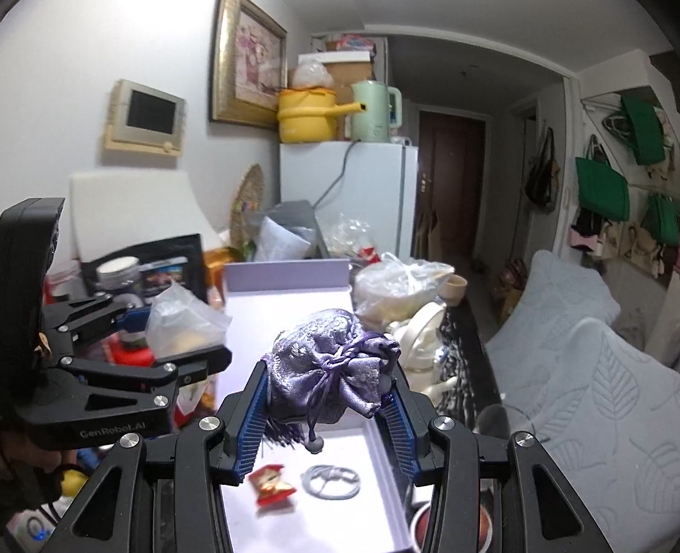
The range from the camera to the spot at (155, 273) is thirty-eight centimetres.
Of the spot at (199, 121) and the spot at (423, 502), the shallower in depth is the spot at (423, 502).
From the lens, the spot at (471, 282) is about two hundred eighty-seven centimetres away.
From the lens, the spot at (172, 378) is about twelve centimetres away.
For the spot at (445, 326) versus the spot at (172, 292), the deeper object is the spot at (445, 326).
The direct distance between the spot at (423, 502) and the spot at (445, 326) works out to forty-eight centimetres.
